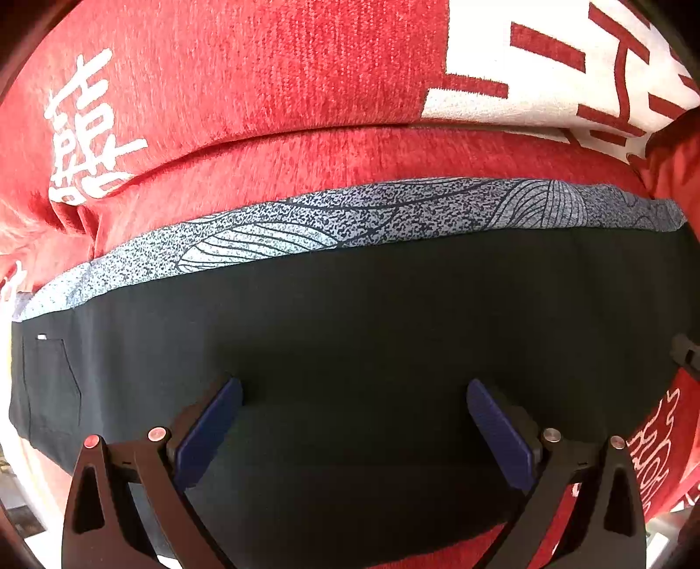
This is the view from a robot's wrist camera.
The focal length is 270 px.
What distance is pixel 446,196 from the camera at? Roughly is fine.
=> Somewhere near 13 cm.
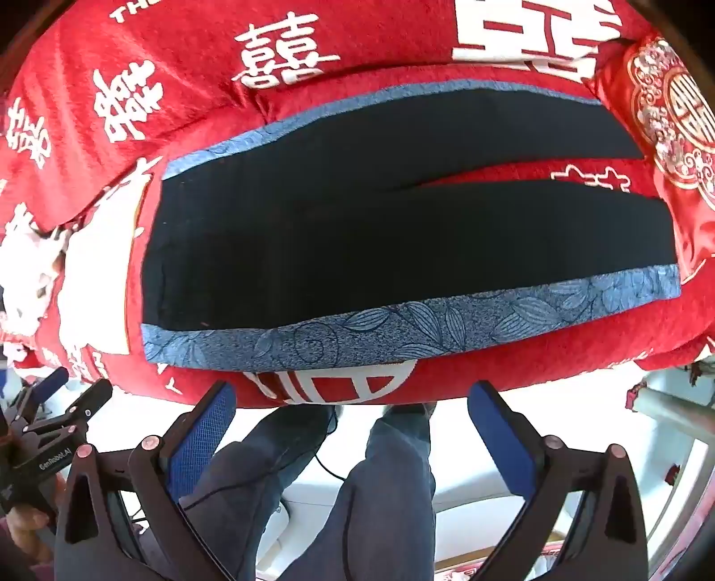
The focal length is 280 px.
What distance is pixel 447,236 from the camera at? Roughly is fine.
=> Somewhere near 25 cm.
